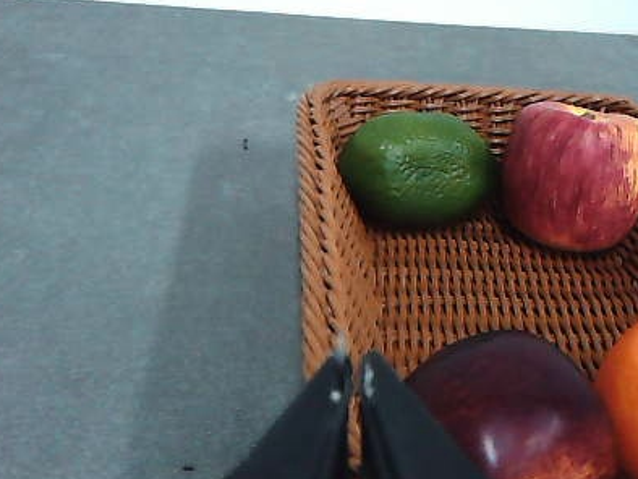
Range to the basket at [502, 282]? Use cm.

The z-distance from the camera to the basket at [502, 282] is 34.6cm.

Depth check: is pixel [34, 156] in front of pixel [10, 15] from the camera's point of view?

yep

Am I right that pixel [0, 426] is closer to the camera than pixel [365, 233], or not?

yep

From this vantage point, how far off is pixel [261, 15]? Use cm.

The camera is separated from pixel [261, 15] by 71.4cm.

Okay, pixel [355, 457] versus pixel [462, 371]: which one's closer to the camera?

Of pixel [355, 457] and pixel [462, 371], nearest the camera position is pixel [355, 457].

